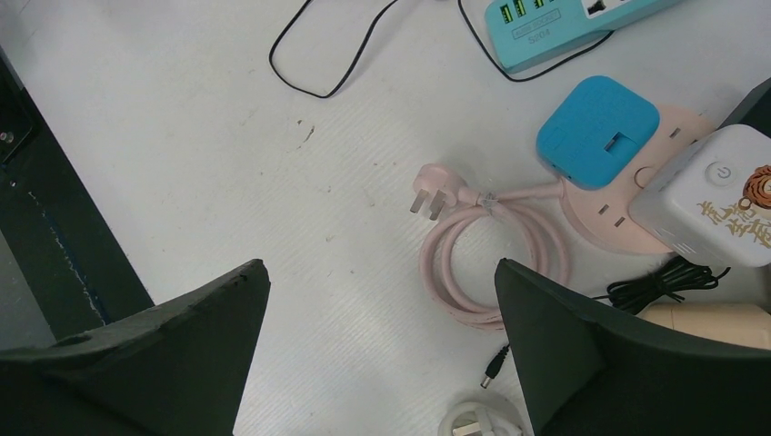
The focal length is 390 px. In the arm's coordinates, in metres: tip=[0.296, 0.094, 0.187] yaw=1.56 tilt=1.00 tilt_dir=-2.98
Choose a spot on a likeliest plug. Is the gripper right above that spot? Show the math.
Likeliest plug: pixel (440, 186)
Spot straight below the gripper: (442, 264)
Gap right in the image: about 0.003 m
Gap up in the image: about 0.057 m
Image right, in the arm's axes = (cos(yaw), sin(yaw)) = (cos(1.56), sin(1.56)) = (0.011, 1.000)
Image up, in the arm's axes = (-sin(yaw), cos(yaw)) = (-1.000, 0.011)
Move = gap right * image right + gap up * image up = 0.003 * (0.011, 1.000) + 0.057 * (-1.000, 0.011) = (-0.057, 0.004) m
Goal = tip + move = (0.296, 0.094) + (-0.057, 0.004) = (0.239, 0.098) m
Length of the move = sqrt((-0.057)^2 + 0.004^2) = 0.057 m
Lined up (within 0.02 m)? 0.057 >= 0.02, so no
